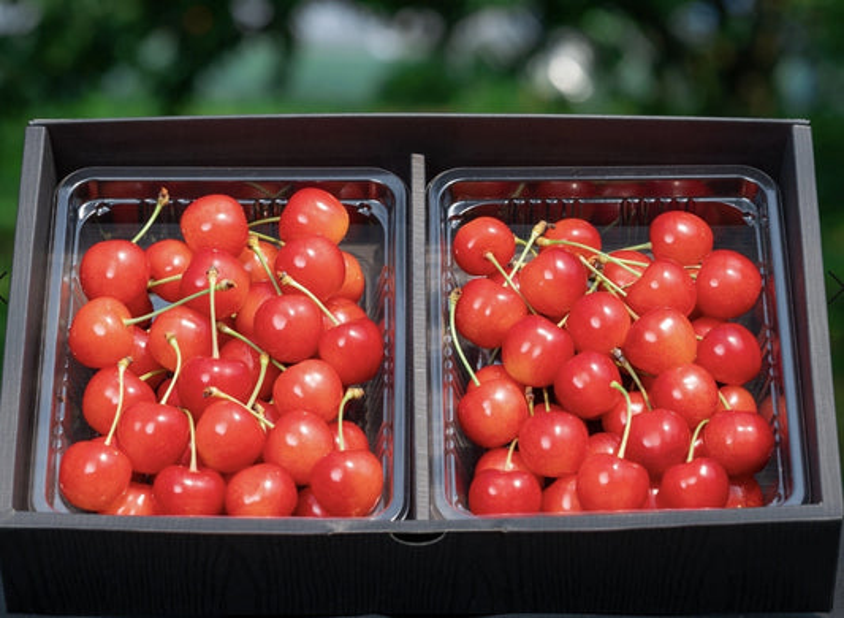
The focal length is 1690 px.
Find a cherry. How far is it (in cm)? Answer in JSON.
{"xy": [298, 442], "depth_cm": 54.9}
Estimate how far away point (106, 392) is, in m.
0.56
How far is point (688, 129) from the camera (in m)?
0.61
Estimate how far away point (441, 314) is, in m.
0.59
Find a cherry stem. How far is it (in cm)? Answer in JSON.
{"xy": [179, 301], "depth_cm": 57.6}
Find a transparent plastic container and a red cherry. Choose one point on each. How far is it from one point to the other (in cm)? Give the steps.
Transparent plastic container: pixel (618, 227), depth ~ 63.1 cm
Red cherry: pixel (661, 341), depth ~ 57.1 cm
Gap in the image plane ~ 4.2 cm
Depth gap = 63.1 - 57.1 = 6.0 cm
Straight-line distance = sqrt(gap in the image plane**2 + depth gap**2) = sqrt(4.2**2 + 6.0**2) = 7.3 cm
